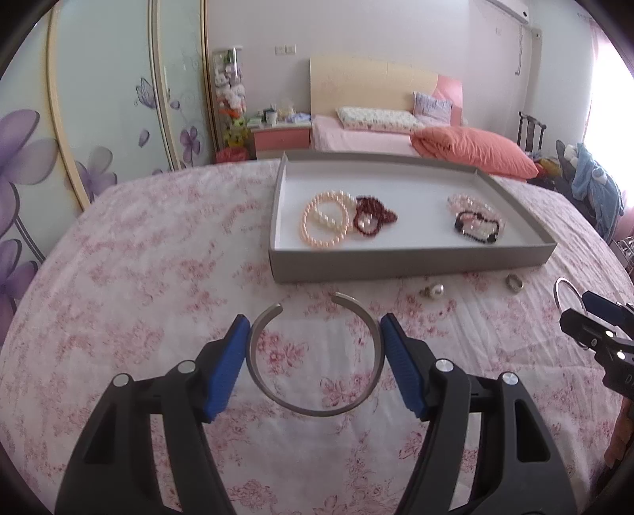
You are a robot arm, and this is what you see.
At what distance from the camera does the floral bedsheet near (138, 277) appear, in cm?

~19.1 cm

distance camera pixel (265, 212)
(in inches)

~10.4 in

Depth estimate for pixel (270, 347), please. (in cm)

~15.1 cm

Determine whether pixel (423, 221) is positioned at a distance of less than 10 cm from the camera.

No

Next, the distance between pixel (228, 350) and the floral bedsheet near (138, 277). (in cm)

~17.3 cm

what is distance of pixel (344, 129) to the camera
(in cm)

~155.3 cm

